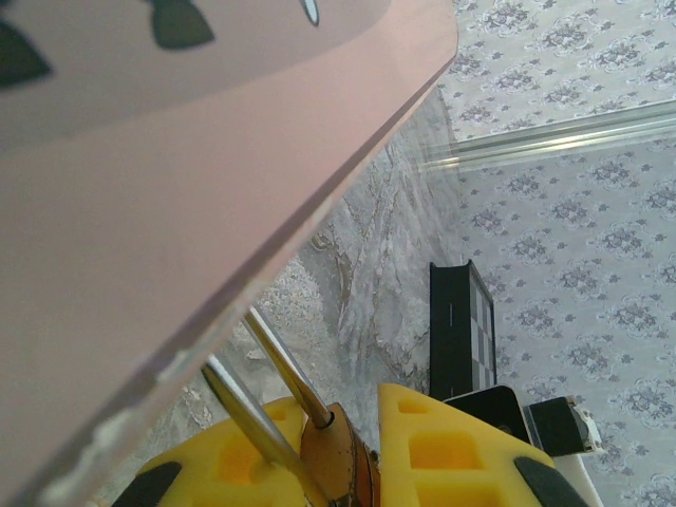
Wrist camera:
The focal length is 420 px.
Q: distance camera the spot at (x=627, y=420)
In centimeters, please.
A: 54.5
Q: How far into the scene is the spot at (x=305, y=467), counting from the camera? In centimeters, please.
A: 6.3
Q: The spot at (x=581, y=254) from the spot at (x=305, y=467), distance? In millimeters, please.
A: 686
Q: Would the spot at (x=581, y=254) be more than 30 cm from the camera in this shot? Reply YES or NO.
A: YES
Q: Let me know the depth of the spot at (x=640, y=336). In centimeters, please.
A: 56.9
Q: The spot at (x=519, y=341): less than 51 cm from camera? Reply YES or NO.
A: NO
